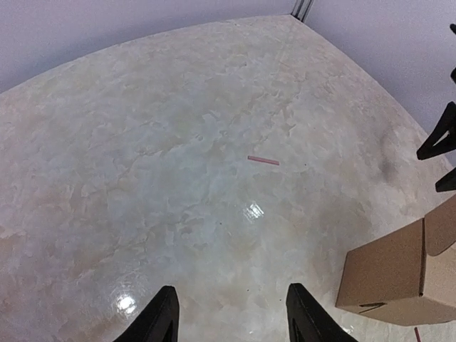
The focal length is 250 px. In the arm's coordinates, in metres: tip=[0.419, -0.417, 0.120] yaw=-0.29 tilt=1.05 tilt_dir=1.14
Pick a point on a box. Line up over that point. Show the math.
Box: pixel (400, 277)
Going straight down, the gripper lands at: (202, 307)
Error right in the image ≈ 0.131 m
Error up in the image ≈ 0.002 m
Image right, in the arm's axes = (cos(yaw), sin(yaw)) = (cos(-0.29), sin(-0.29)) = (0.958, -0.286)
Image up, in the arm's axes = (-sin(yaw), cos(yaw)) = (0.286, 0.958)
Move = error right * image right + error up * image up = 0.131 * (0.958, -0.286) + 0.002 * (0.286, 0.958) = (0.126, -0.036) m
New position = tip + move = (0.419, -0.417) + (0.126, -0.036) = (0.545, -0.453) m
Length of the move = sqrt(0.126^2 + (-0.036)^2) = 0.131 m
Lined up before moving (within 0.02 m)? 0.131 >= 0.02, so no
